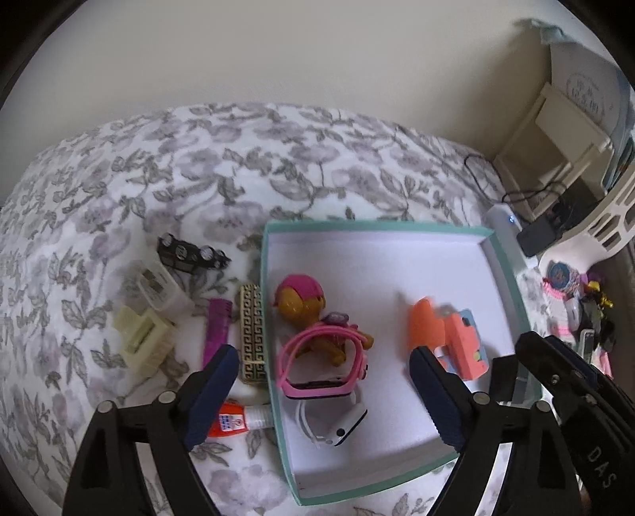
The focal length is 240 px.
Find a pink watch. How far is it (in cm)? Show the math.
Pixel: (322, 387)
Edge pixels: (277, 360), (367, 360)
Apparent size = 367 - 277 = 90 px
True size ≈ 6.1 cm
Distance = focal length × true size / apparent size = 240 × 6.1 / 90 = 16.3 cm
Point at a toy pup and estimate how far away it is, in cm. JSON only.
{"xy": [301, 301], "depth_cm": 17.2}
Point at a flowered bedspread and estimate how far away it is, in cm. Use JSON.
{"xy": [206, 172], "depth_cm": 25.7}
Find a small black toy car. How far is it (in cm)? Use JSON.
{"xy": [179, 255], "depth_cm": 18.4}
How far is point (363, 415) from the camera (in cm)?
15.0
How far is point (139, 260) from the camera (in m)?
0.201
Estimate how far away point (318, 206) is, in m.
0.258
